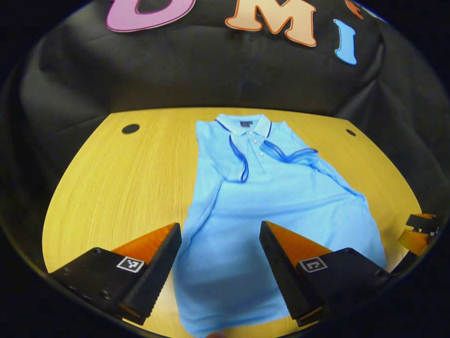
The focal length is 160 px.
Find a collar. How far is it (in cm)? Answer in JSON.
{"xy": [227, 121], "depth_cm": 41.0}
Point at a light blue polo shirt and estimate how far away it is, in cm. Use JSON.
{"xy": [265, 179], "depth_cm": 27.3}
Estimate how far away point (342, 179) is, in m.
0.268
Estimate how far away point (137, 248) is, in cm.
8.4
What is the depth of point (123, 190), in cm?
22.7
